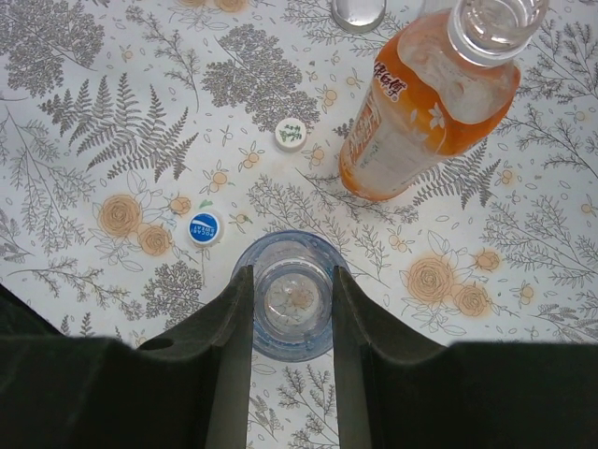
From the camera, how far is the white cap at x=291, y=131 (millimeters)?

The depth is 335 millimeters.

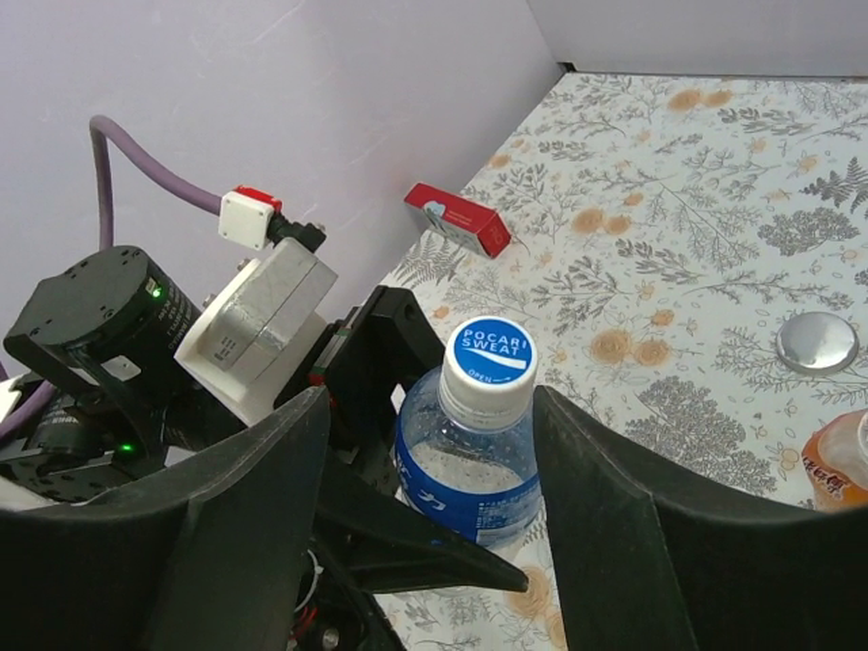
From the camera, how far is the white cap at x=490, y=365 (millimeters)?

The depth is 164 millimeters.

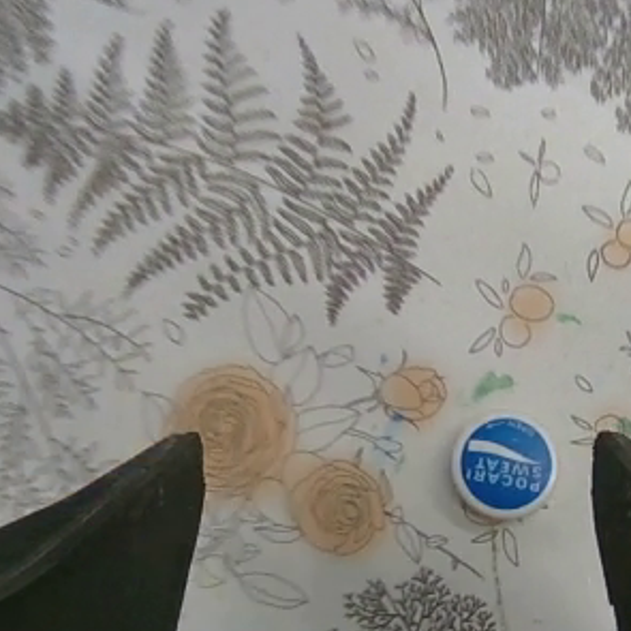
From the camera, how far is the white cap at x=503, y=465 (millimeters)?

The depth is 227 millimeters.

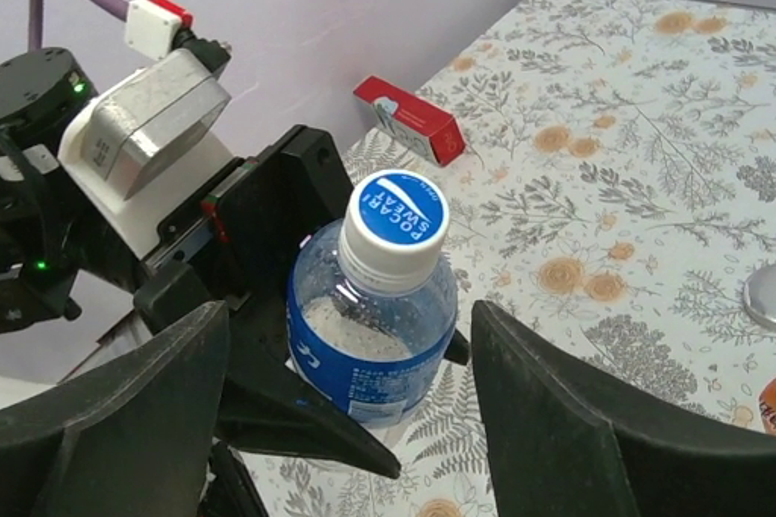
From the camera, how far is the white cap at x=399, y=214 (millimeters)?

The depth is 168 millimeters.

